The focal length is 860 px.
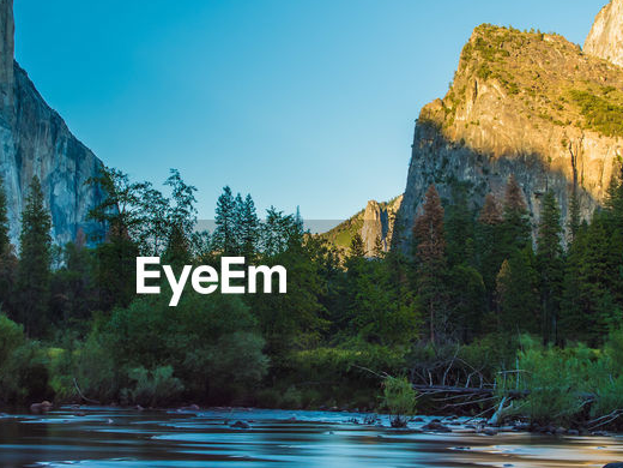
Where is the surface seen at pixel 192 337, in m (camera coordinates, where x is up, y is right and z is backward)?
(-4.81, -5.45, -39.46)

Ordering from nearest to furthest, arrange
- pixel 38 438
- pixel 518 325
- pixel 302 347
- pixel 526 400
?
pixel 38 438
pixel 526 400
pixel 302 347
pixel 518 325

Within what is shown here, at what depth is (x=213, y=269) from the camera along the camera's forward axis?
146 feet

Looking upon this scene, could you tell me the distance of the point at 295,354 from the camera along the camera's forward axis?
44890mm

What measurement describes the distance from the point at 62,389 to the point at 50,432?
48.5ft

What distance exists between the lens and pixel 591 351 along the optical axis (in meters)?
33.4

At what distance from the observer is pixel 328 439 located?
2488cm

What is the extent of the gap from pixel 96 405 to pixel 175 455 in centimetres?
2169

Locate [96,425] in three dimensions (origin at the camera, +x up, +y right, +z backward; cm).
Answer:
(-620, -692, -2766)

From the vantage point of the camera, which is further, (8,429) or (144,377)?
(144,377)

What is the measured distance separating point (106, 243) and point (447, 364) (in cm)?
2732

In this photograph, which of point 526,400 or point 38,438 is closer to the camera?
point 38,438

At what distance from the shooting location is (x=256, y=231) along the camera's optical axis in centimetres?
7641

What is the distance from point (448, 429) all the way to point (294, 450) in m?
9.74

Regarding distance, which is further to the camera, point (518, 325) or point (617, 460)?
point (518, 325)

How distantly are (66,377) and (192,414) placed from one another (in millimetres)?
6790

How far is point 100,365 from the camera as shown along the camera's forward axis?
3855 cm

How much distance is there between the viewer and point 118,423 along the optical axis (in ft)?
95.3

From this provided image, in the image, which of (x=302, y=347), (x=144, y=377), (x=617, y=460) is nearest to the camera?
(x=617, y=460)

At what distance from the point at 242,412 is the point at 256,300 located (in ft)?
41.4

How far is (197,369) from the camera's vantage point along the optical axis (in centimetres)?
3976

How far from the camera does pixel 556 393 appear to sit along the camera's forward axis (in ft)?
88.7

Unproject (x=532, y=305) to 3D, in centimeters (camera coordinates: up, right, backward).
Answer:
(-667, 2036, -7866)
